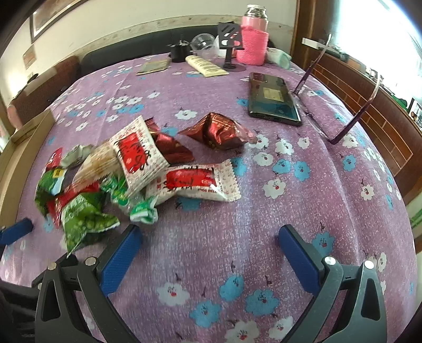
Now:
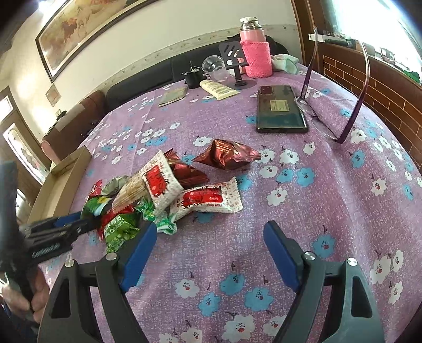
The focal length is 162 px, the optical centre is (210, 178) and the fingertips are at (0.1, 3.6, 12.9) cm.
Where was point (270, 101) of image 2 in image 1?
[263, 88]
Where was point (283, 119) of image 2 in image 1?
[277, 108]
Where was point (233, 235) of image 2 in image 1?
[230, 229]
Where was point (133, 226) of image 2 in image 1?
[98, 211]
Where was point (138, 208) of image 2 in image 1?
[104, 186]
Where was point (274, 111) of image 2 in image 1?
[267, 99]
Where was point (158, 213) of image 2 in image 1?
[132, 195]
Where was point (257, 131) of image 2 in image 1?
[249, 114]
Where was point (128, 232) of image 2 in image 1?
[92, 218]
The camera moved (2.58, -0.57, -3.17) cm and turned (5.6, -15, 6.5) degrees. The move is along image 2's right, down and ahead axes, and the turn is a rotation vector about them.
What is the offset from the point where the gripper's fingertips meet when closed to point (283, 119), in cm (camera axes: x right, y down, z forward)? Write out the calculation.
In image 1: (277, 108)
Lens distortion: large, but it has little effect on this depth
Without the rotation = (277, 108) rotated by (-5.6, 15, -6.5) degrees = (321, 107)
Disparity in x = 321 - 283 = 38 px
Pixels from centre = 321 - 210 = 111 px
Depth = (focal length × move right - pixels from centre × move ahead) / disparity = (162 × 2.58 - 111 × (-3.17)) / 38 = (417.96 - (-351.87)) / 38 = 769.83 / 38 = 20.3 cm
Right of the camera ≈ 10.3 cm
Down from the camera ≈ -8.4 cm
From the fingertips = (right, down, depth) - fingertips = (10.3, -8.4, 20.3) - (0.1, 3.6, 12.9) = (10.2, -12.0, 7.4) cm
Is that point where the fingertips would close? no
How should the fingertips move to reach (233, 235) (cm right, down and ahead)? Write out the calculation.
In image 1: (230, 229)
Lens distortion: small
Without the rotation = (230, 229) rotated by (-5.6, 15, -6.5) degrees = (285, 246)
Disparity in x = 285 - 233 = 52 px
Pixels from centre = 285 - 210 = 75 px
Depth = (focal length × move right - pixels from centre × move ahead) / disparity = (162 × 2.58 - 75 × (-3.17)) / 52 = (417.96 - (-237.75)) / 52 = 655.71 / 52 = 12.6 cm
Right of the camera ≈ 1.8 cm
Down from the camera ≈ 4.7 cm
From the fingertips = (right, down, depth) - fingertips = (1.8, 4.7, 12.6) - (0.1, 3.6, 12.9) = (1.7, 1.1, -0.3) cm
Is that point where the fingertips would close? yes
